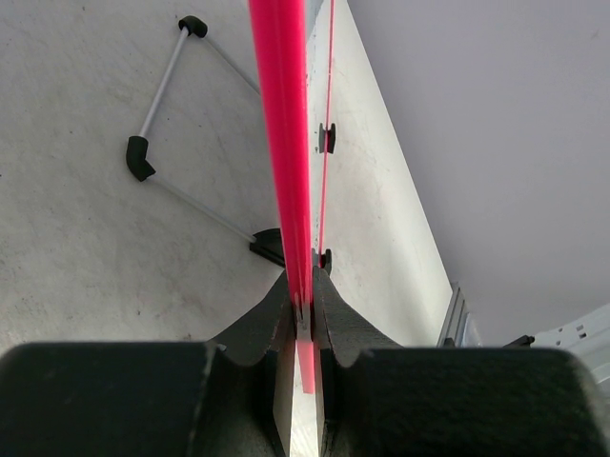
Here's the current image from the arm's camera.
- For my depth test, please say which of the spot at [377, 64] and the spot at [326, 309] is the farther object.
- the spot at [377, 64]
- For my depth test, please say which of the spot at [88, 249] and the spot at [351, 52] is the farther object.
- the spot at [351, 52]
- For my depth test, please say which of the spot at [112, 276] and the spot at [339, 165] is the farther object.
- the spot at [339, 165]
